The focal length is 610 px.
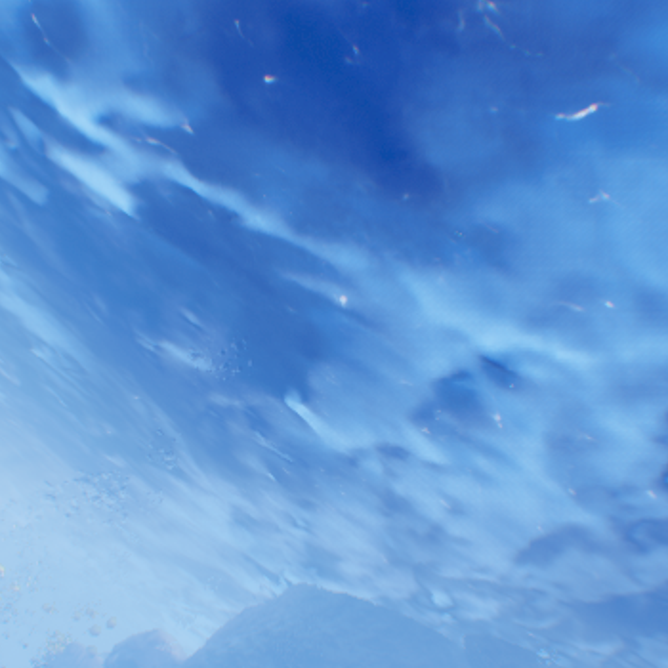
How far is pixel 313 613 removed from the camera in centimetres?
2076

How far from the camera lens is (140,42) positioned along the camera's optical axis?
30.6 ft

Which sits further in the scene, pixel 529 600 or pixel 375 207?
pixel 529 600

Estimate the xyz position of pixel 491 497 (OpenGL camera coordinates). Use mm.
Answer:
(3199, -3435, -12630)

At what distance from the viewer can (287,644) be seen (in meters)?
20.2

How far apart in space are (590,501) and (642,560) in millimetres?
1743

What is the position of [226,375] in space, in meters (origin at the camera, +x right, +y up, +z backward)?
(-2.66, -1.06, -14.65)

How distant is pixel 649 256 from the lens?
25.7ft

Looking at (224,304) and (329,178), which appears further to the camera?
(224,304)

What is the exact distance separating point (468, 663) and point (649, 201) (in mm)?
15971

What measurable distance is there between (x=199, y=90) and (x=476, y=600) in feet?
46.1

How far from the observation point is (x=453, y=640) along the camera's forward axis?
1911 centimetres

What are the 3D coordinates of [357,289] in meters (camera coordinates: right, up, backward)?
(0.34, 0.66, -10.50)

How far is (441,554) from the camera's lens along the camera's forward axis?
15.4m

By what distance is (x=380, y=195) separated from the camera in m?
9.07

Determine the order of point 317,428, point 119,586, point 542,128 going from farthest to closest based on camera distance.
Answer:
point 119,586, point 317,428, point 542,128

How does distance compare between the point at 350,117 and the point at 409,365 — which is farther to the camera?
the point at 409,365

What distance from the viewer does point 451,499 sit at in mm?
13431

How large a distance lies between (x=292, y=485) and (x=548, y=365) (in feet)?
31.1

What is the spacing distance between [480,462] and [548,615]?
228 inches

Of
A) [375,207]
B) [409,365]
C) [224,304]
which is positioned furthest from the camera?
[224,304]

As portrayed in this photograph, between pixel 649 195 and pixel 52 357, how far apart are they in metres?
17.9

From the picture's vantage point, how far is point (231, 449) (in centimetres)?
1750
